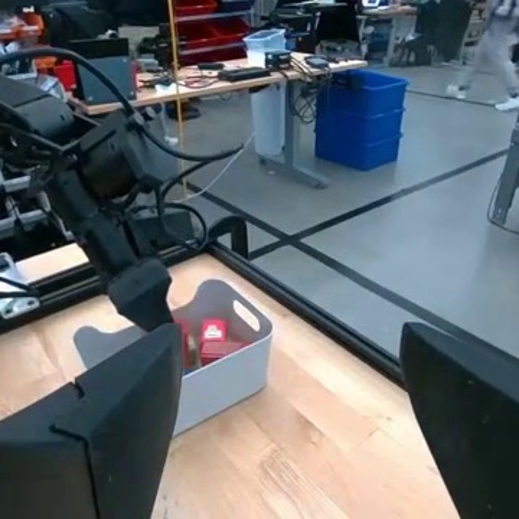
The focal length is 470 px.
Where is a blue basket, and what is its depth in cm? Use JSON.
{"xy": [366, 92], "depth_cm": 311.3}
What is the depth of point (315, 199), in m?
3.022
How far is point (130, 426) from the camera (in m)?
0.071
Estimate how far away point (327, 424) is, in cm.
49.2
